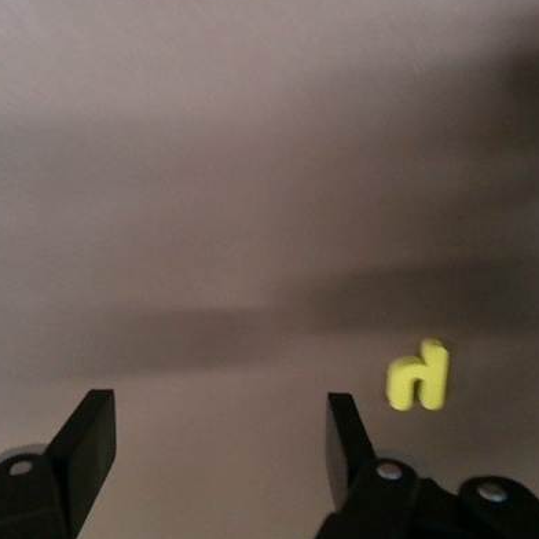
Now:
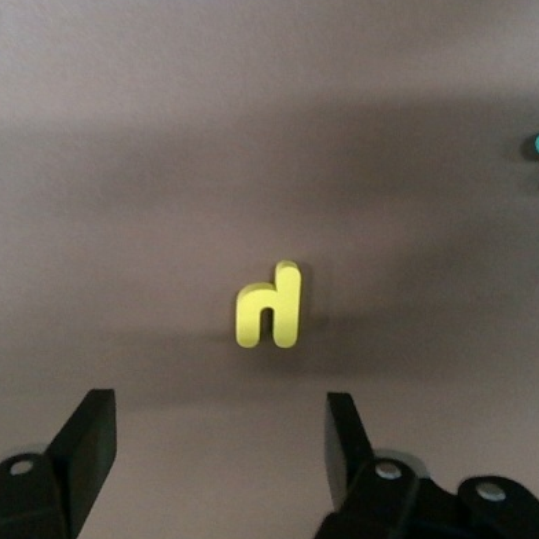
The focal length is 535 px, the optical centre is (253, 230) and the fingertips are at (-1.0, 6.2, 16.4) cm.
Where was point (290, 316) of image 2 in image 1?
[438, 386]
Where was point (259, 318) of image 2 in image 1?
[410, 386]
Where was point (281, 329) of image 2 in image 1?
[430, 397]
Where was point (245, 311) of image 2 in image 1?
[397, 380]
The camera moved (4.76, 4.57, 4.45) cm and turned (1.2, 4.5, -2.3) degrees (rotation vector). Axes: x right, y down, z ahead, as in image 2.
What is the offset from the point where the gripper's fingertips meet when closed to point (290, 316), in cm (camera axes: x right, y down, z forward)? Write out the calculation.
In image 1: (438, 386)
Lens distortion: small
Without the rotation = (438, 386) rotated by (-1.2, -4.5, 2.3) degrees = (387, 401)
Shift in x = 387 − 290 = 97 px
Pixels from centre = 387 − 253 = 134 px
Depth = (focal length × move right − pixels from centre × move ahead) / shift = (535 × 4.76 − 134 × 4.45) / 97 = (2546.6 − 596.3) / 97 = 1950.3 / 97 = 20.1 cm
Right of the camera = (x − centre x) × depth / focal length = (290 − 253) × 20.1 / 535 = 1.4 cm
Down from the camera = (y − centre y) × depth / focal length = (316 − 230) × 20.1 / 535 = 3.2 cm
From the fingertips = (right, down, depth) − fingertips = (1.4, 3.2, 20.1) − (-1.0, 6.2, 16.4) = (2.4, -3.0, 3.7) cm
Would closing now pinch that exact spot? no
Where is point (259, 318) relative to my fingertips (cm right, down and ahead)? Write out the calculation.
In image 1: (410, 386)
Lens distortion: small
Without the rotation = (410, 386) rotated by (-1.2, -4.5, 2.3) degrees = (360, 400)
Shift in x = 360 − 259 = 101 px
Pixels from centre = 360 − 253 = 107 px
Depth = (focal length × move right − pixels from centre × move ahead) / shift = (535 × 4.76 − 107 × 4.45) / 101 = (2546.6 − 476.15) / 101 = 2070.45 / 101 = 20.5 cm
Right of the camera = (x − centre x) × depth / focal length = (259 − 253) × 20.5 / 535 = 0.2 cm
Down from the camera = (y − centre y) × depth / focal length = (318 − 230) × 20.5 / 535 = 3.4 cm
From the fingertips = (right, down, depth) − fingertips = (0.2, 3.4, 20.5) − (-1.0, 6.2, 16.4) = (1.2, -2.8, 4.1) cm
Would closing now pinch that exact spot? no
